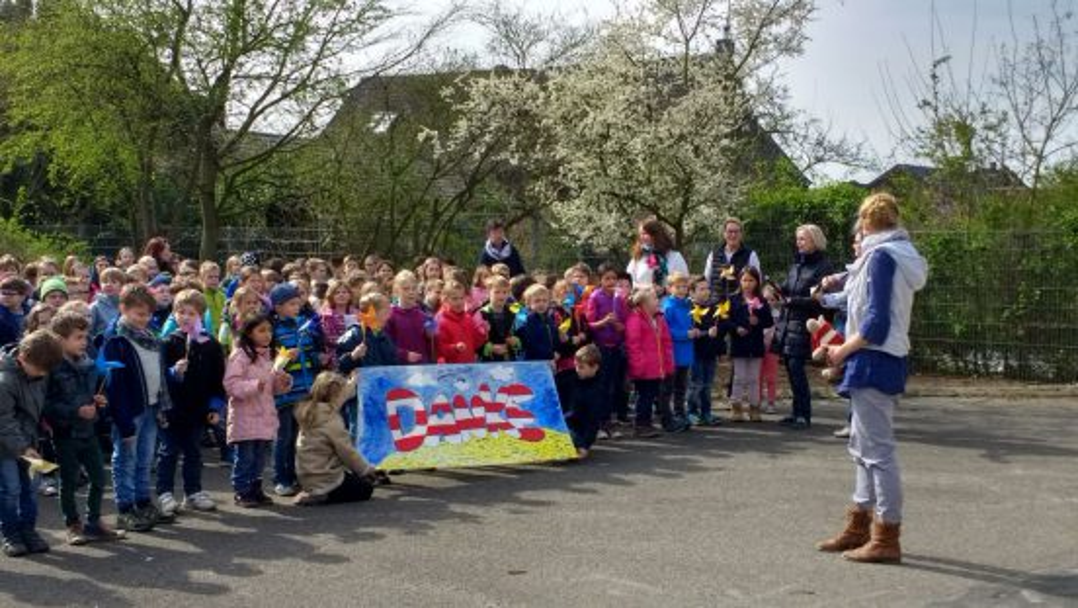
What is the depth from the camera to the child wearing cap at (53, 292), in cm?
1047.7
